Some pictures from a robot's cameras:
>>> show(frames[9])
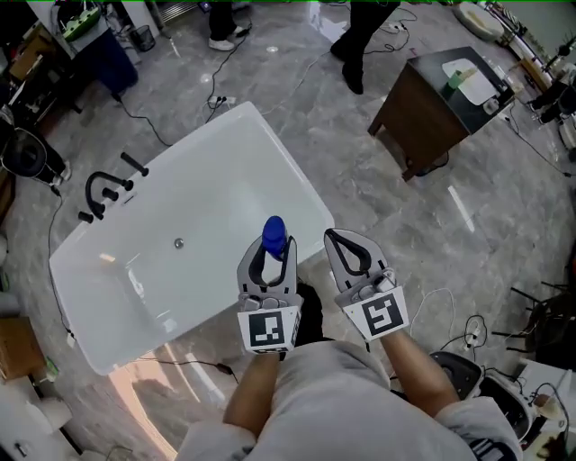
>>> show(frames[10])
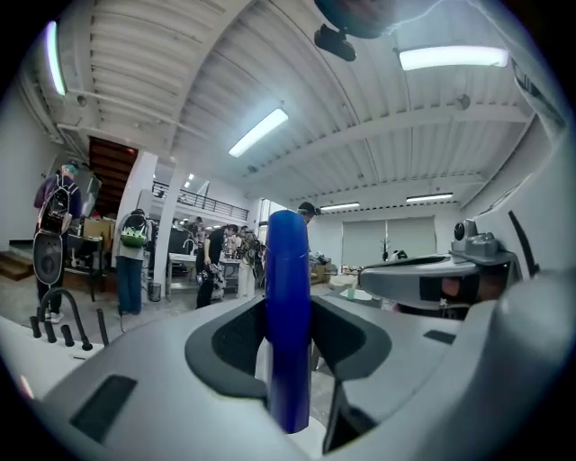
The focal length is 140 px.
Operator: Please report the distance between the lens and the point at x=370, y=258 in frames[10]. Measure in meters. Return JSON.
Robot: {"answer_m": 4.31}
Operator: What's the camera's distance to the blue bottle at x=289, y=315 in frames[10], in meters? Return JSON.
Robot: {"answer_m": 0.09}
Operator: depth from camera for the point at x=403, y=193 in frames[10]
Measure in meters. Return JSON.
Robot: {"answer_m": 2.90}
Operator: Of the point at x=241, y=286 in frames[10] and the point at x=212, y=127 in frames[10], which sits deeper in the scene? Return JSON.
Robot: {"answer": "point at x=241, y=286 in frames[10]"}
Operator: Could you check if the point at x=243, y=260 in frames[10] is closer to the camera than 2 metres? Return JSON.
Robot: {"answer": false}
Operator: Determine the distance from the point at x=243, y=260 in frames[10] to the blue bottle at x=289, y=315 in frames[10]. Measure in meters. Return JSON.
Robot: {"answer_m": 2.86}
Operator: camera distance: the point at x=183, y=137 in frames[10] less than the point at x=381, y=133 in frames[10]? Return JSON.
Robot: {"answer": false}
